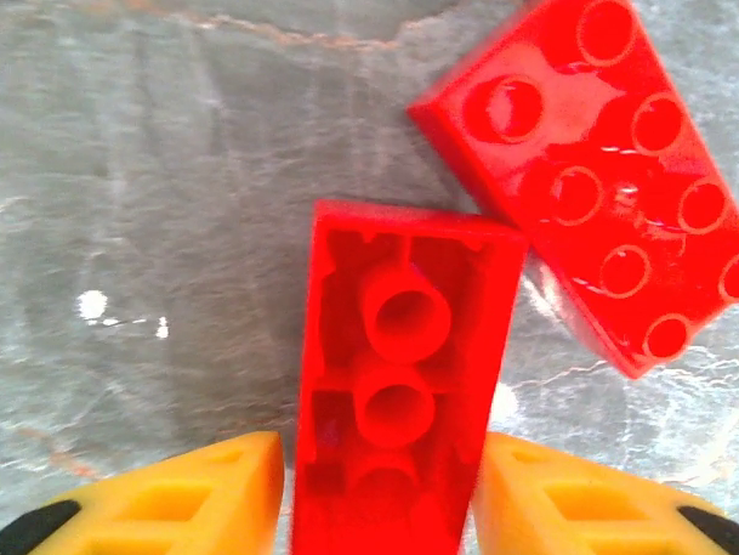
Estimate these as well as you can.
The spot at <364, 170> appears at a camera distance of 3.5 in.
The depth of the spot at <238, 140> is 3.3 in.
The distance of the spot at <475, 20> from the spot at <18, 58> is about 3.0 in.
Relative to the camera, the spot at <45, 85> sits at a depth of 3.0 in.
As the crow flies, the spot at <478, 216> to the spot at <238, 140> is 1.8 in.
